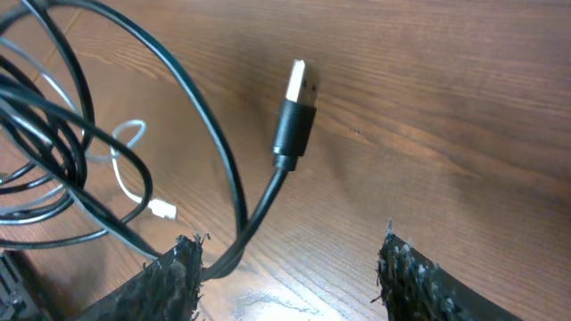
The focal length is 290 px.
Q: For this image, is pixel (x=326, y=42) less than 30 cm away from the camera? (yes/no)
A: no
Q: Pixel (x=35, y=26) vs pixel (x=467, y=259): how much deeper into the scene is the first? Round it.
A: 50 cm farther.
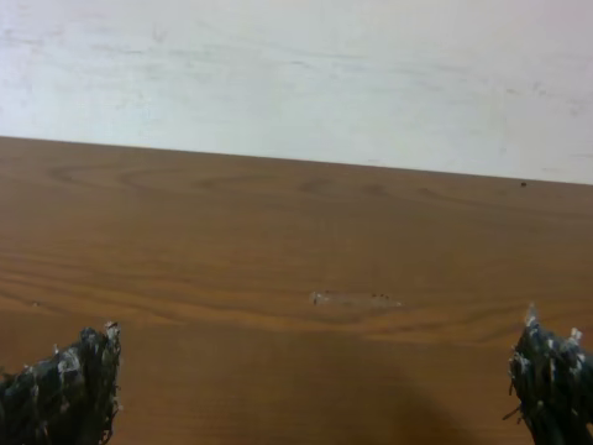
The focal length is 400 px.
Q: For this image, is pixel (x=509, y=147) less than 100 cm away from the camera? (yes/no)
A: yes
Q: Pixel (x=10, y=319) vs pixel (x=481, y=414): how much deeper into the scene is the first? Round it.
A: 5 cm farther.
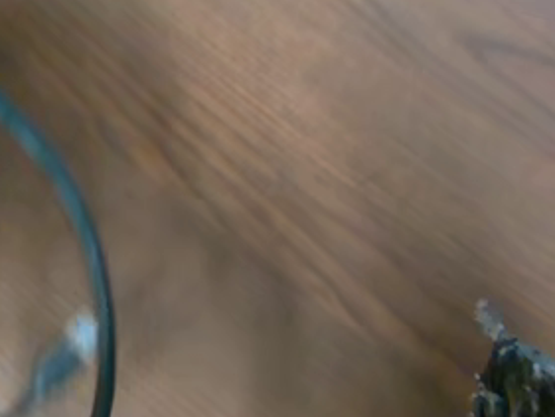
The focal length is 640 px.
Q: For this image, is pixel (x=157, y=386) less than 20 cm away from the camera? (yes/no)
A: no
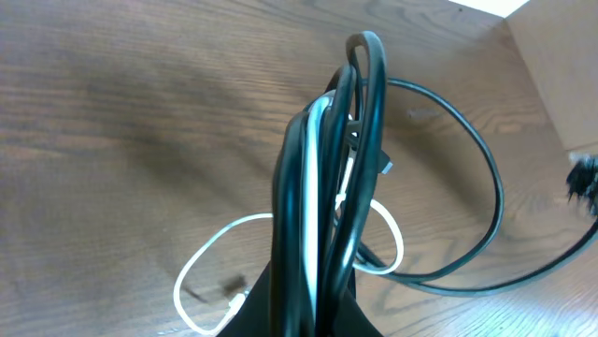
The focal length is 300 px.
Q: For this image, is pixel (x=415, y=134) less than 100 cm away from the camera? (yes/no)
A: yes
